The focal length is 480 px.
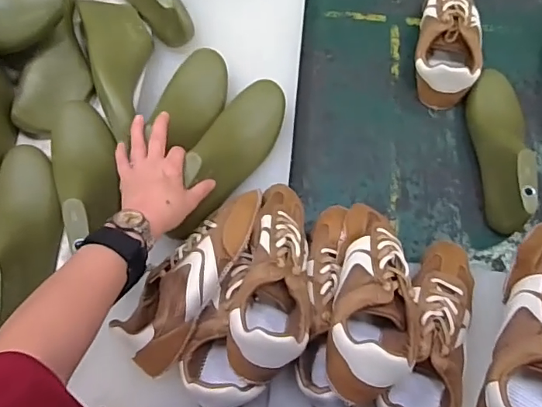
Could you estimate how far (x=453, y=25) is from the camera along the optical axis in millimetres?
711

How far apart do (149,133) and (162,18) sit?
0.20 metres

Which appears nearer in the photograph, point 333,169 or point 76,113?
point 76,113

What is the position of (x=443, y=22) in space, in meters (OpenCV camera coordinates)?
(0.251, -0.264, 0.703)

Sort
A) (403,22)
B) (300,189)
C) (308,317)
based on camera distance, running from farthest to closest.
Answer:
(403,22), (300,189), (308,317)

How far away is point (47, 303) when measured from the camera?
1.262ft

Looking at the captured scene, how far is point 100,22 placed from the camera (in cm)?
64.6

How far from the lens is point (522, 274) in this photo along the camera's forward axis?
47.6 centimetres

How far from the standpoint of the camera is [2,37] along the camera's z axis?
0.60 m

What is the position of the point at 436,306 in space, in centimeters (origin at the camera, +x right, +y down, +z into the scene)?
(19.1, 11.8, 55.4)

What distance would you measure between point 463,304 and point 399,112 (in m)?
0.32

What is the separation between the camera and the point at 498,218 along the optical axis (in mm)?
675

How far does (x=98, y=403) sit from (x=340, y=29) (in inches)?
25.71

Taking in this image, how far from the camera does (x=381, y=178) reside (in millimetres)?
707

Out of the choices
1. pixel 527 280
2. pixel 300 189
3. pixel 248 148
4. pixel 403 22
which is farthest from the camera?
pixel 403 22

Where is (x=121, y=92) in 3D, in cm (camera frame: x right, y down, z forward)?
(-19.2, -14.3, 61.9)

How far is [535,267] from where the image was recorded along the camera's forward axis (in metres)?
0.47

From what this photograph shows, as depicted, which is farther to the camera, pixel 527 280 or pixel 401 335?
pixel 401 335

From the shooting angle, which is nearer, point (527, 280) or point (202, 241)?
point (527, 280)

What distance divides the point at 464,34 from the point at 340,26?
0.638ft

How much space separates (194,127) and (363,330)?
0.34 meters

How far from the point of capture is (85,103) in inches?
26.07

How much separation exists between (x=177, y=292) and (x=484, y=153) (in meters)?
0.47
